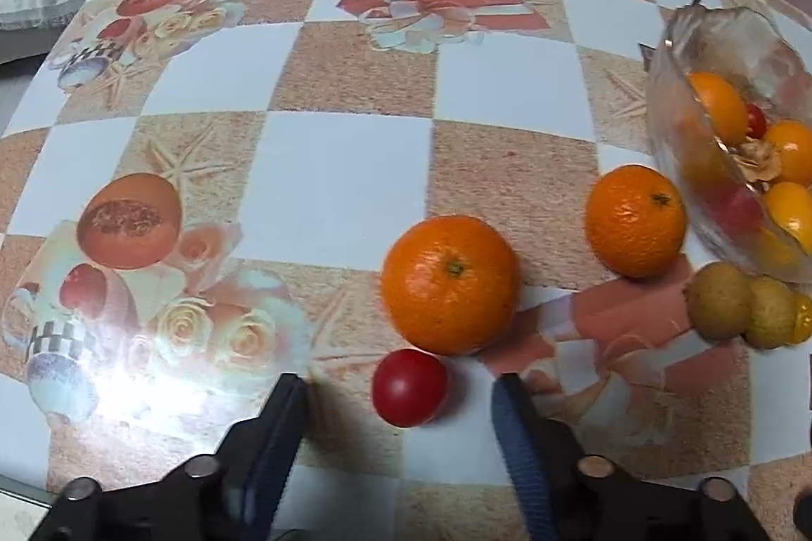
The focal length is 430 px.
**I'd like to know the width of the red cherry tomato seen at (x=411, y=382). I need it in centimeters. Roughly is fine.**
2 centimeters

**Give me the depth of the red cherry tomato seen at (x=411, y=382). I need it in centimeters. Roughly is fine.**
11 centimeters

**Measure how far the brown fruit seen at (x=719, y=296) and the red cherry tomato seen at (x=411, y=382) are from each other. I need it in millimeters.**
104 millimeters

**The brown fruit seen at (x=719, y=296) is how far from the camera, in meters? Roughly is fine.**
0.11 meters

